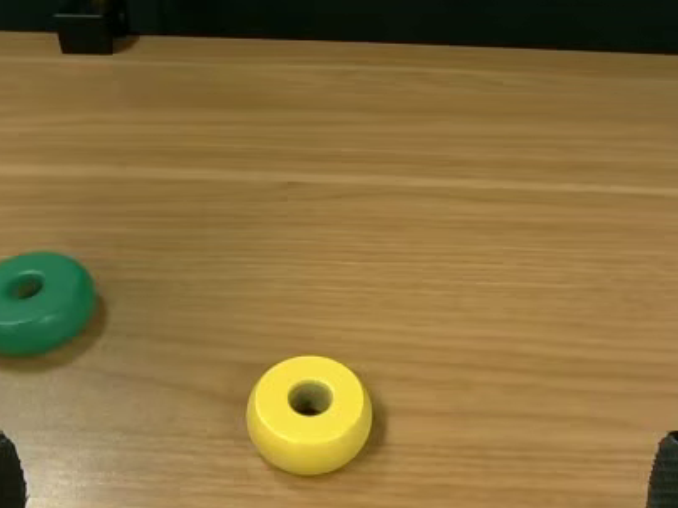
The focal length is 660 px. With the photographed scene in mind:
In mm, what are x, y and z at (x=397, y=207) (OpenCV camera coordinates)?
(35, -28, 392)

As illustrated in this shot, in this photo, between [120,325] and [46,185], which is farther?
[46,185]

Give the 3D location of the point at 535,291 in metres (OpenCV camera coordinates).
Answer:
(0.101, 0.019, 0.337)

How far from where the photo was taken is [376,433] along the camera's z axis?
26.8 cm

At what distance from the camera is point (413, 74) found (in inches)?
21.30

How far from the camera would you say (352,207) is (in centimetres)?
39.1

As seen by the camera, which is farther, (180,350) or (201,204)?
(201,204)

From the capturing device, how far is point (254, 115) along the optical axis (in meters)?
0.478

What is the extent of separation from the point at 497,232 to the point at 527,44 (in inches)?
14.54

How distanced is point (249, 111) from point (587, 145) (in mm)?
243

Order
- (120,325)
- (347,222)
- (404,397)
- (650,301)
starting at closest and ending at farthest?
1. (404,397)
2. (120,325)
3. (650,301)
4. (347,222)

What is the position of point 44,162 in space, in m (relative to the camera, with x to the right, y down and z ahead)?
(-0.193, -0.060, 0.423)

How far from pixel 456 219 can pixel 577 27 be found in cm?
37.7

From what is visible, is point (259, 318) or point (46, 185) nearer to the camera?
point (259, 318)

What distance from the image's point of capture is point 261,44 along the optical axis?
0.583 m

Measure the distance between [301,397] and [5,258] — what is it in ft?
0.632

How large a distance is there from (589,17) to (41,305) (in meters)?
0.580

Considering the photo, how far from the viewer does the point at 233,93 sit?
0.504 meters

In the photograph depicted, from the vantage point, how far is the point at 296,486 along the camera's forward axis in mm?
248

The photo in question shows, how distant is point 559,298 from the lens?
0.334 metres

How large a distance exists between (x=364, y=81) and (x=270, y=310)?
271 mm

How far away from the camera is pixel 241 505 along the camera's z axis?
0.242 m

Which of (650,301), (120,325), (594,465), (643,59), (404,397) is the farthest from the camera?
(643,59)
